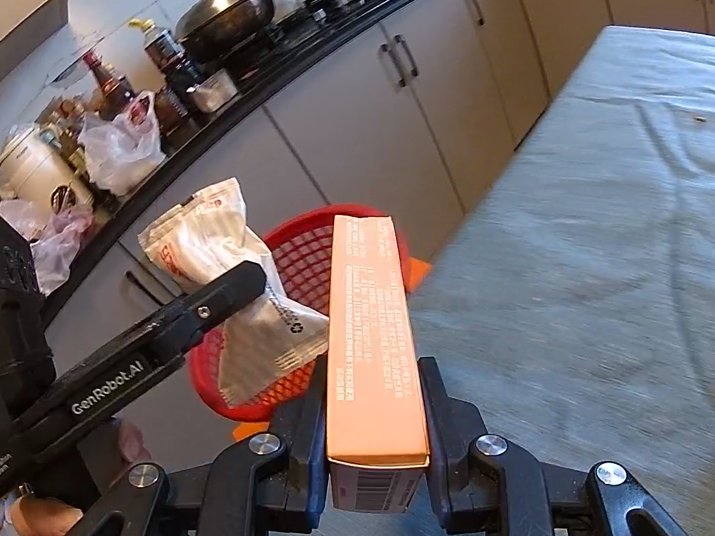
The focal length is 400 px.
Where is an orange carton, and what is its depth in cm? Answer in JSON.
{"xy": [376, 411], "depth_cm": 8.9}
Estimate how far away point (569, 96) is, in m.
0.334
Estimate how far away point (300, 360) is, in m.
0.204
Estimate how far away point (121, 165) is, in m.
0.611
